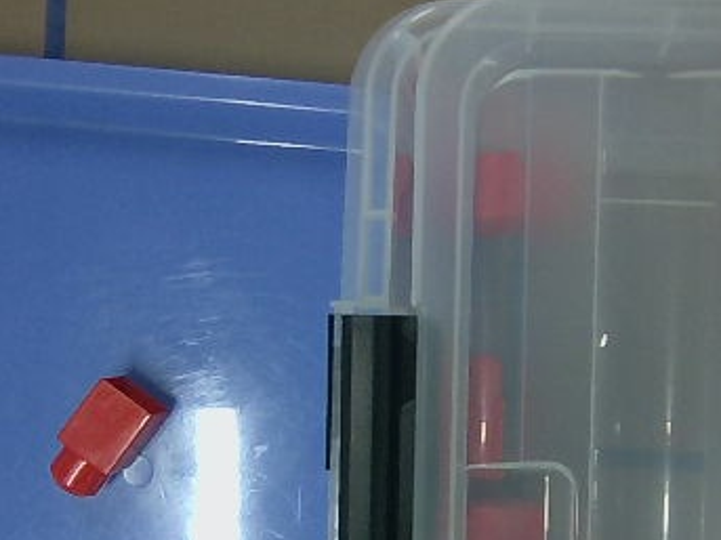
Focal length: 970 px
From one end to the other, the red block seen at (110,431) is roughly 61 mm.
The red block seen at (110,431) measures 35 mm across.
